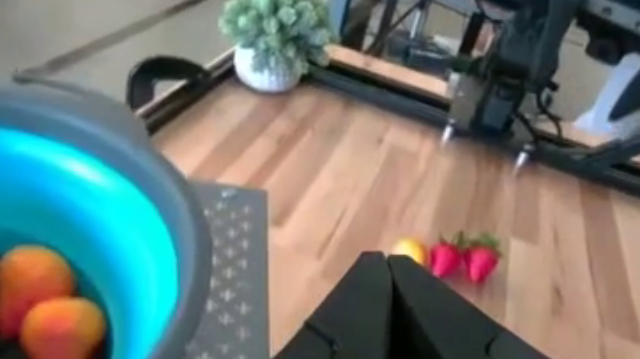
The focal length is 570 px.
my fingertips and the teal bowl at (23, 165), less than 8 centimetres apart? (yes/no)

No.

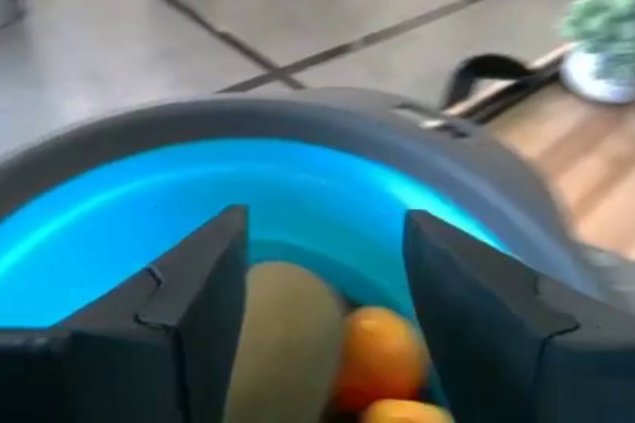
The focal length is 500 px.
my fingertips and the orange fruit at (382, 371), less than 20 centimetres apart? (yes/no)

Yes.

